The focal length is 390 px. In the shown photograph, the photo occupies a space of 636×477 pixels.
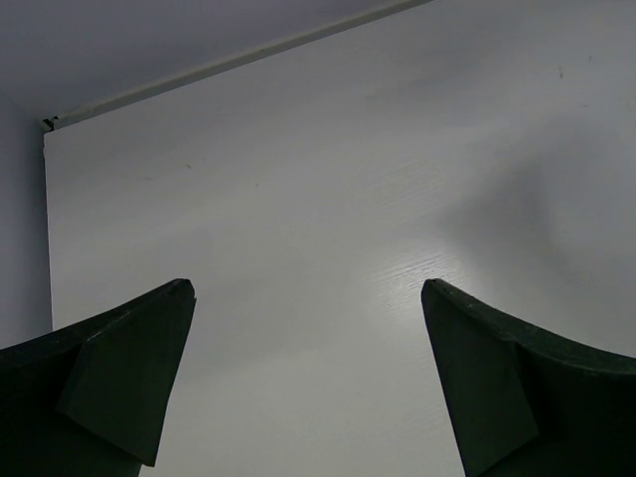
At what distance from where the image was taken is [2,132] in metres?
0.479

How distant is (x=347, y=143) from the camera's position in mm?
459

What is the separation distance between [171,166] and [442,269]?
34.1 cm

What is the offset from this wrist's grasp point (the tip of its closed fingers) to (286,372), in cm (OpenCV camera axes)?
(-2.6, 10.3, 21.3)

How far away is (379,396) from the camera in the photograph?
344 mm

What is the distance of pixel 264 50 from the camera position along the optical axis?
1.789 feet

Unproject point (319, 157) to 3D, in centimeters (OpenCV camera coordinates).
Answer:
(-0.2, -10.1, 45.6)

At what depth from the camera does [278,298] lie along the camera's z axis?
39.2cm

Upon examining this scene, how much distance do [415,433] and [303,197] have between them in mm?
260

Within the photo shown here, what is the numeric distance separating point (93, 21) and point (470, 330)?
0.556 metres

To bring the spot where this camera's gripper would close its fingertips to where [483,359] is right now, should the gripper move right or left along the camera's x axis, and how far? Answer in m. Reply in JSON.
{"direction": "right", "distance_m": 0.046}

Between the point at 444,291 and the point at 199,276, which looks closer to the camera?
the point at 444,291

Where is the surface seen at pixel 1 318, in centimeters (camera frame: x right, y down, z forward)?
(-32.0, 7.4, 38.5)

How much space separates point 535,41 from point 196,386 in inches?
22.31

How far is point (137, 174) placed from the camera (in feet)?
1.573

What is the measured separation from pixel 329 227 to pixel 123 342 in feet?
1.075

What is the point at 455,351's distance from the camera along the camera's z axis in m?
0.116

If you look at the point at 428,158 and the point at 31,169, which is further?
the point at 31,169

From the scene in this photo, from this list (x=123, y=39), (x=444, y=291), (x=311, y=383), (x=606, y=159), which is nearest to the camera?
(x=444, y=291)

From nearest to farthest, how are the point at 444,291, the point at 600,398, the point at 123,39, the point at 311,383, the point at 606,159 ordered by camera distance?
the point at 600,398
the point at 444,291
the point at 311,383
the point at 606,159
the point at 123,39

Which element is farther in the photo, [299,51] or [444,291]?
[299,51]

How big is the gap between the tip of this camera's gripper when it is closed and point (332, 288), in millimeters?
243

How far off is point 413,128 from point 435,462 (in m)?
0.345

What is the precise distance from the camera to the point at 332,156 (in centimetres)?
45.4

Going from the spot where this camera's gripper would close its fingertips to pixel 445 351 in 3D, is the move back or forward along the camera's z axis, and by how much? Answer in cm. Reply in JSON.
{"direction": "back", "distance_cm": 2.4}

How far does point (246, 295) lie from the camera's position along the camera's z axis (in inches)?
15.66

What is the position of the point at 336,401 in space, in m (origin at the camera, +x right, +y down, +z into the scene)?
(0.014, 0.141, 0.347)
